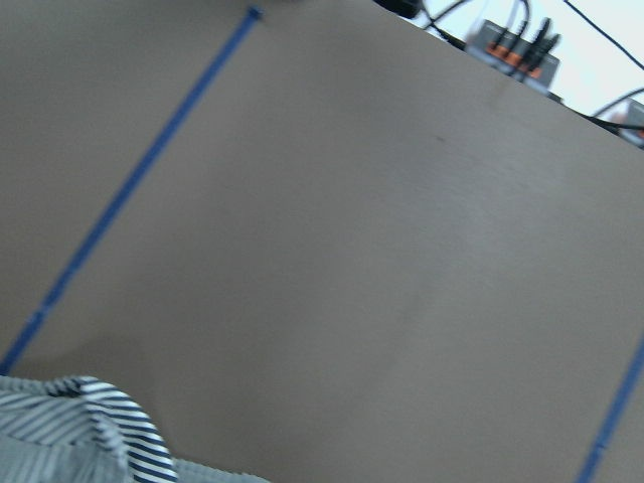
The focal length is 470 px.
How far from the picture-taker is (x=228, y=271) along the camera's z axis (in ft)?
1.112

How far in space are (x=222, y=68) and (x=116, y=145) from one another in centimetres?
10.1

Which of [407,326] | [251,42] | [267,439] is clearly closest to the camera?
[267,439]

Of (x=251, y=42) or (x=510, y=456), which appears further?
(x=251, y=42)

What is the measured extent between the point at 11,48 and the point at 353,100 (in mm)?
270

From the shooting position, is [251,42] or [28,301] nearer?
[28,301]

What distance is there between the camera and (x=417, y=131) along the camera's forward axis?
1.207 ft

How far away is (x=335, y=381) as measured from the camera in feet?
1.081

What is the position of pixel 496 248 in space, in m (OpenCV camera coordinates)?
(0.132, 0.006, 0.355)

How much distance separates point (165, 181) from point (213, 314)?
0.347 feet

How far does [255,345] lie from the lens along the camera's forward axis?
0.330 m

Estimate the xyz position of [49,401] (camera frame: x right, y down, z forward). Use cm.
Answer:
(-18.4, 10.9, 31.3)

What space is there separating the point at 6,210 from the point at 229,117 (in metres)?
0.176

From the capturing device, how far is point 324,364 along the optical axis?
1.086ft

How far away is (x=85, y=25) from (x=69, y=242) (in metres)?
0.175

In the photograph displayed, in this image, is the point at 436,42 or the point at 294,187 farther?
the point at 436,42

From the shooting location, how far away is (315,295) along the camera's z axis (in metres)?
0.340

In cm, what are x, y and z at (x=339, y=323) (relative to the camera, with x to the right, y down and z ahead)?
(1.2, 6.1, 33.7)

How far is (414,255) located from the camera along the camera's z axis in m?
0.350

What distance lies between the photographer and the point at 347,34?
1.244 feet

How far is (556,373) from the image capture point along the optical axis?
13.40 inches

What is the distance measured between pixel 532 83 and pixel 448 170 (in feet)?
0.540

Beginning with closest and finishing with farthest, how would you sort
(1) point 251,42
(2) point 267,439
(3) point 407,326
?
(2) point 267,439
(3) point 407,326
(1) point 251,42
